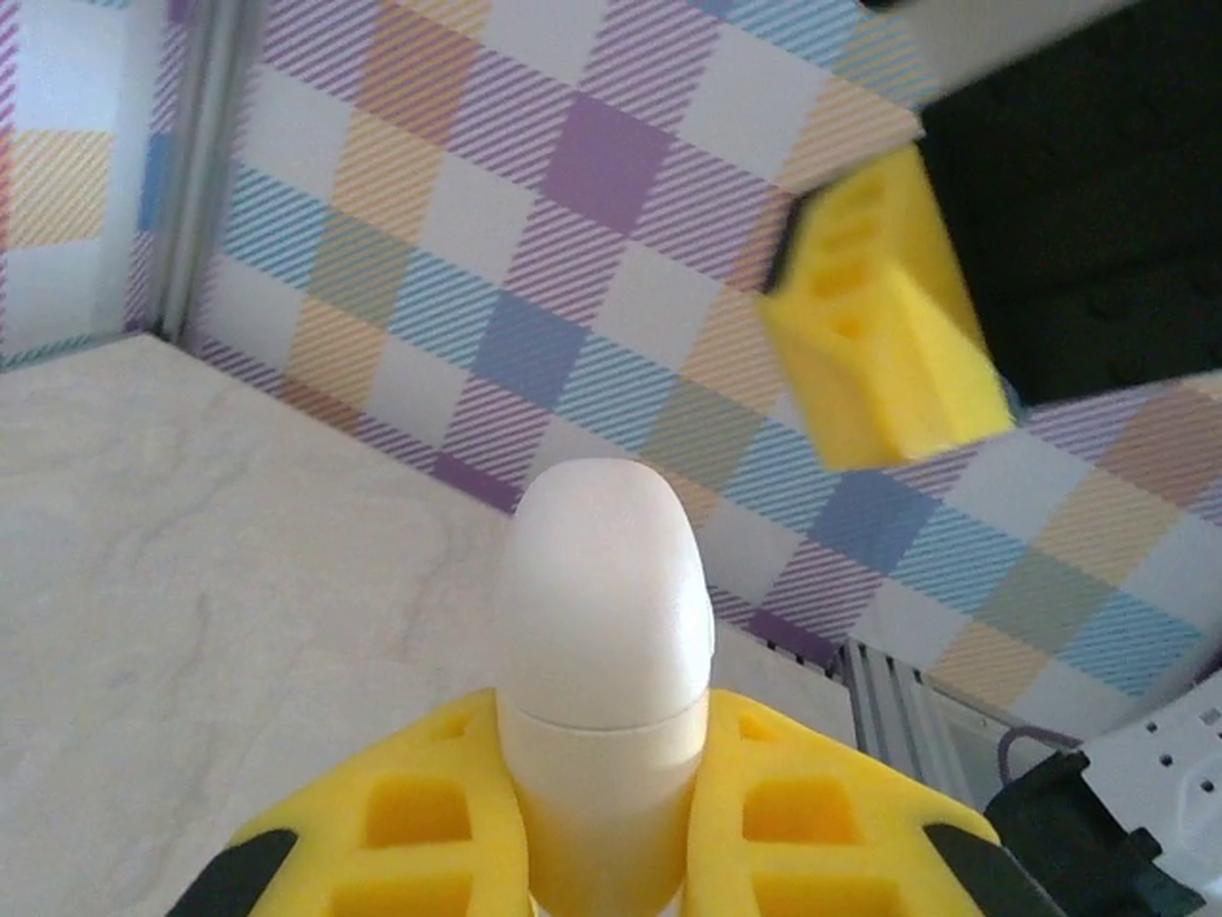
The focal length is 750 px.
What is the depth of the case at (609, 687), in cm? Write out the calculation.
Actual size: about 1.9 cm
Edge pixels: (499, 685), (707, 690)
Size in pixels = sqrt((707 - 499)^2 + (690 - 685)^2) = 208 px
Depth = focal length * actual size / size in pixels = 750 * 1.9 / 208 = 6.9 cm
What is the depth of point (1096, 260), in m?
0.139
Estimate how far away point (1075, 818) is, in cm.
38.3
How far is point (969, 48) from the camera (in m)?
0.148
